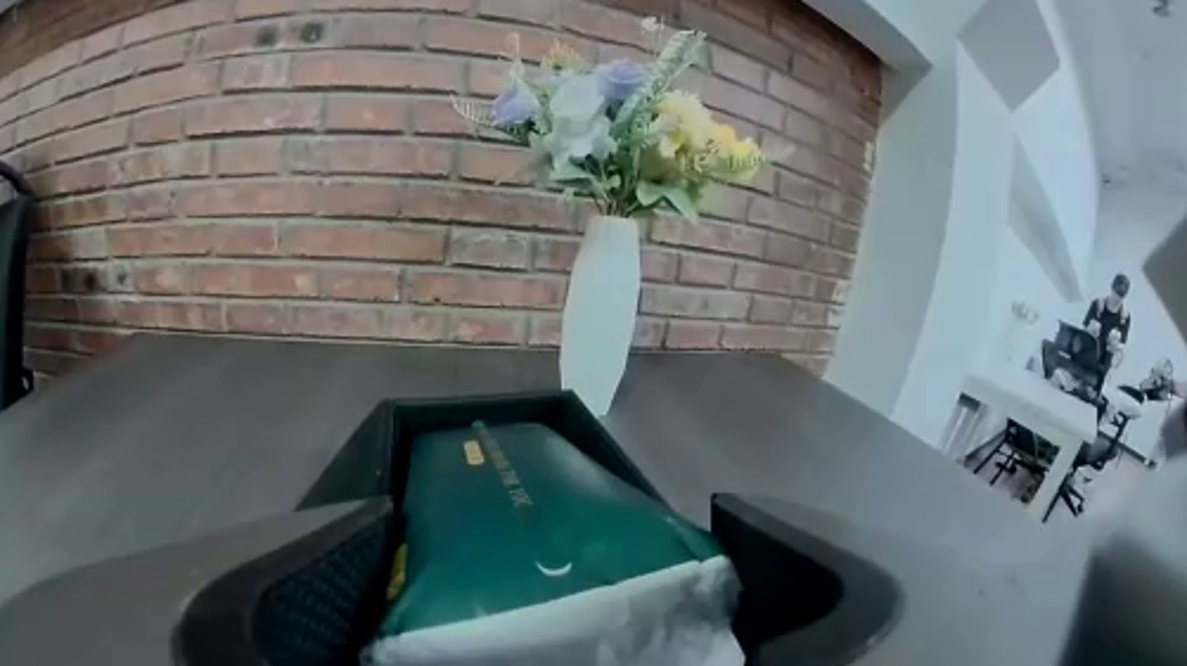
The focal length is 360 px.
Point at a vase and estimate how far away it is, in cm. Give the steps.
Position in the image: (598, 318)
Opposite edges: (564, 307), (636, 321)
Size in pixels = √((636 - 564)² + (321 - 307)²) = 73 px
Real size ≈ 7.4 cm
Depth = focal length · real size / size in pixels = 360 · 7.4 / 73 = 36.5 cm
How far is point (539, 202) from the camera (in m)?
0.482
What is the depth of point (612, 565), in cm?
7.0
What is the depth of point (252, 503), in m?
0.202
